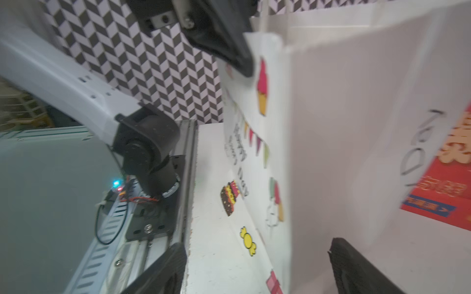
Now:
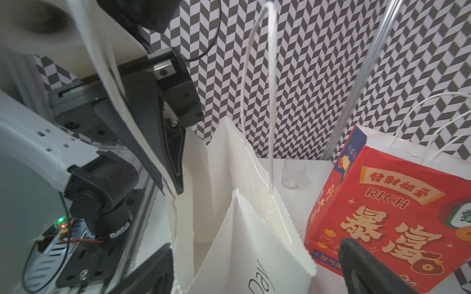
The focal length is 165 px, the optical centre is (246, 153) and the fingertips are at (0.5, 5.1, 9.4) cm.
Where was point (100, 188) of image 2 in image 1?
[149, 137]
